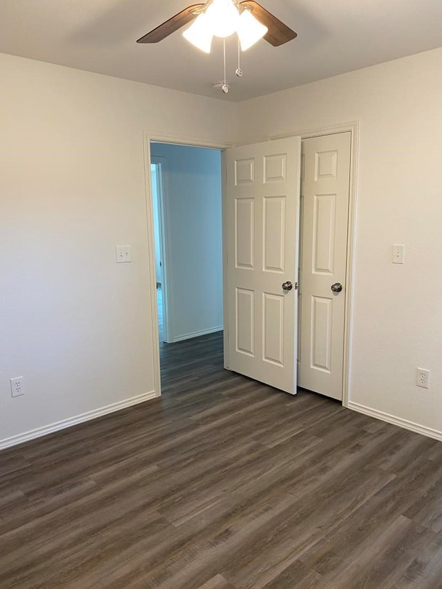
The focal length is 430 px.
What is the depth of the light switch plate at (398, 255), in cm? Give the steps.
Edge pixels: (398, 244), (397, 264)
Physical size: about 12.8 cm
Size in the image = sqrt((398 - 397)^2 + (264 - 244)^2) = 20 px
Distance = focal length * physical size / size in the image = 430 * 12.8 / 20 = 275.2 cm
